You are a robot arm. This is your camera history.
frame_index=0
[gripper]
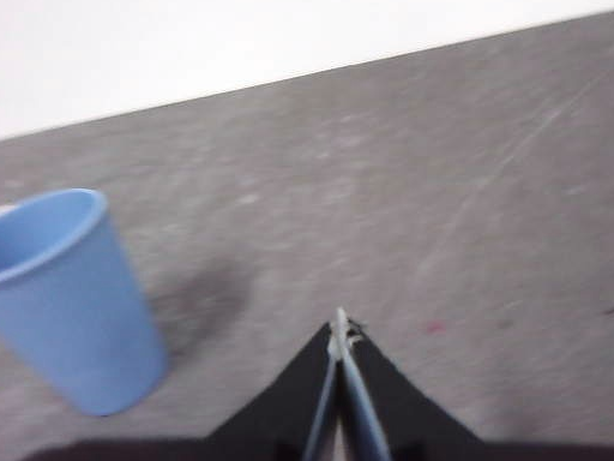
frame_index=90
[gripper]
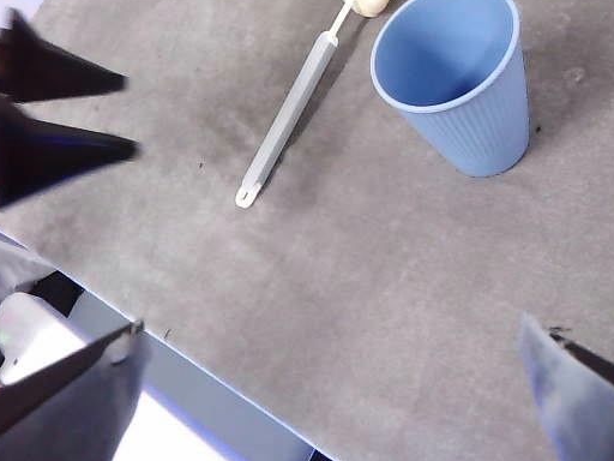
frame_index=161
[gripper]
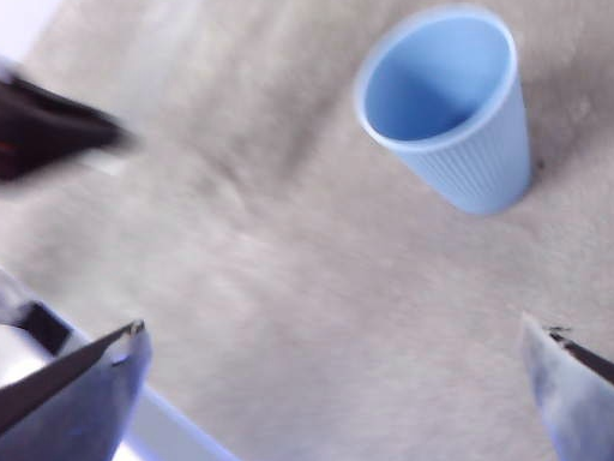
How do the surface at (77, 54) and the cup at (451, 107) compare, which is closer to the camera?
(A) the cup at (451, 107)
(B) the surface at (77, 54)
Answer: (A)
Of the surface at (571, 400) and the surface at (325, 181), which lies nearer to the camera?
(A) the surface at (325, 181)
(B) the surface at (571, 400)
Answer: (B)
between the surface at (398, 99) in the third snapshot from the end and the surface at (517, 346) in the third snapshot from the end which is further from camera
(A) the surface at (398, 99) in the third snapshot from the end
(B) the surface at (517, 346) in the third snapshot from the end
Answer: (A)
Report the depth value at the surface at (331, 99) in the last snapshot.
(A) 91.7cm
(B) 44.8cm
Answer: (B)
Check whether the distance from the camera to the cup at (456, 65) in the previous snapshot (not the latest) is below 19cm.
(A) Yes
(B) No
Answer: (B)
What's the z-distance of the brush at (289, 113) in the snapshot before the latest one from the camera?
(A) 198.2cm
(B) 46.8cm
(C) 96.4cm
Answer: (B)
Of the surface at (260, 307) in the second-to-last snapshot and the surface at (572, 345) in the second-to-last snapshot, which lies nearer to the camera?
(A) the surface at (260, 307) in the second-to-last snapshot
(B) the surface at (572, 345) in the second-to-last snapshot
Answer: (B)
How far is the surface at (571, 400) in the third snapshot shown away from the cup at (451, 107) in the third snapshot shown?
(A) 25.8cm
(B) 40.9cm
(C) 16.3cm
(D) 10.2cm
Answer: (A)
